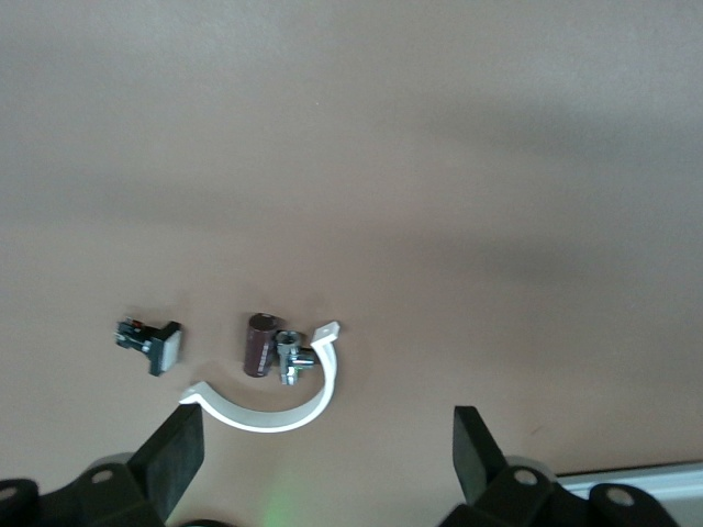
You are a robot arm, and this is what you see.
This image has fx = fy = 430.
Operator: Give me the range from the camera to the small black switch seen at (154, 340). Answer in centimeters.
Robot: 42.2 centimetres
Operator: depth check: the brown cylinder seen at (259, 343) beyond the white clip seen at (272, 422)? Reply YES or NO.
Robot: NO
Operator: From where this photo was taken, how far away is point (69, 53) in centimeters?
Robot: 33.6 centimetres
Operator: farther from camera: point (313, 256) or point (671, 504)?
Robot: point (671, 504)
Operator: closer to camera: point (189, 40) or point (607, 450)?
Robot: point (189, 40)
Operator: Estimate the camera's range to point (334, 258). Answer in centimeters.
Robot: 40.5 centimetres
